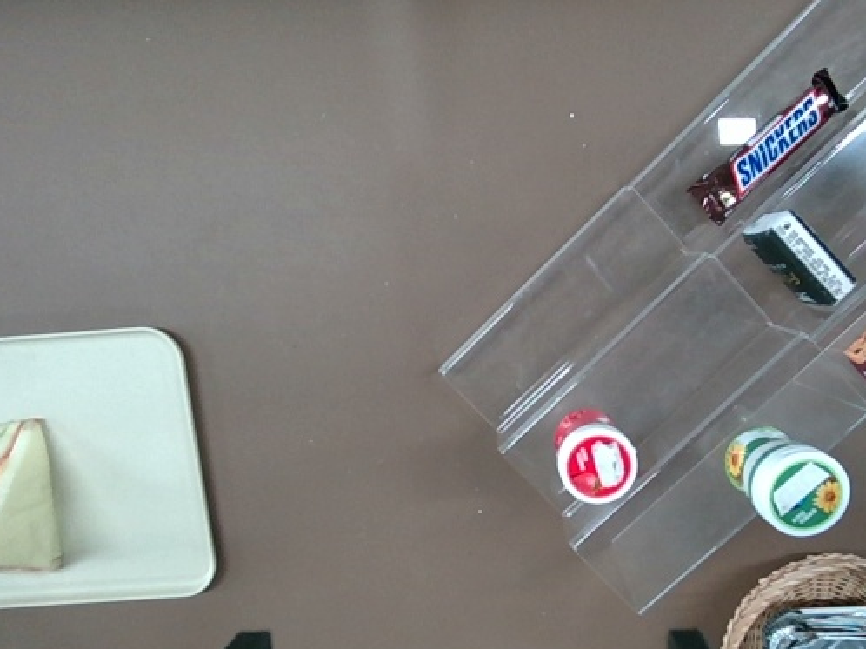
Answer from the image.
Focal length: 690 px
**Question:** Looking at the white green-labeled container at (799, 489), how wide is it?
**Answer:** 46 millimeters

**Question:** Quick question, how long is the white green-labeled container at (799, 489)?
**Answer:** 80 millimeters

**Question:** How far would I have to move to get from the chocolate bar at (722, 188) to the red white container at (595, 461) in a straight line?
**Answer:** 229 millimeters

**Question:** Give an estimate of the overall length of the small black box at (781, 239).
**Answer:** 78 millimeters

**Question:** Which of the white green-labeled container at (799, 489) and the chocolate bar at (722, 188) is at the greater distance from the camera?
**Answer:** The chocolate bar

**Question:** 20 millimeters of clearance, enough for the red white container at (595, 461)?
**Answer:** No

